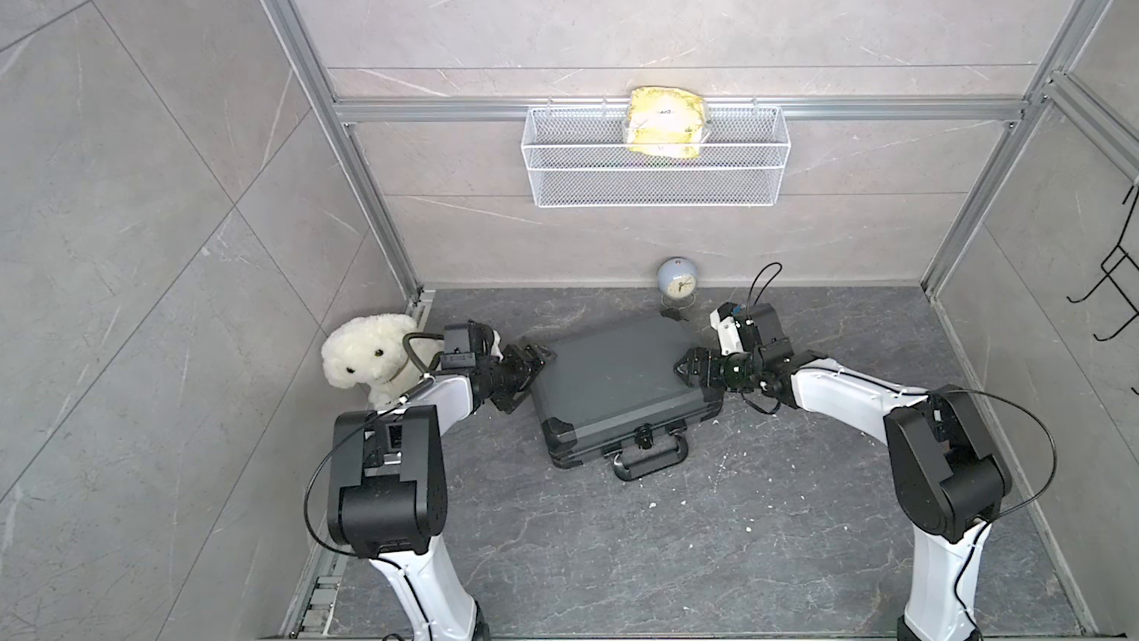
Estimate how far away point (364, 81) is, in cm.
91.4
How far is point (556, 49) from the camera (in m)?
0.88
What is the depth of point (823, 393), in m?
0.66
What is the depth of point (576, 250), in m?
1.20
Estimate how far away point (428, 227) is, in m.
1.14
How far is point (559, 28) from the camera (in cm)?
84.5
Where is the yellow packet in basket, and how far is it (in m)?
(664, 123), 0.877 m
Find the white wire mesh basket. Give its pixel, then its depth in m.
(566, 161), 0.906 m
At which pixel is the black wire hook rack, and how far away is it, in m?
(1127, 315), 0.755 m
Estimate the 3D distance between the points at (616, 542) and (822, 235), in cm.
75.4
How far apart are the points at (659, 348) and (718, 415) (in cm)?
16.5
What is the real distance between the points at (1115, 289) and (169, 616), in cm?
130.9
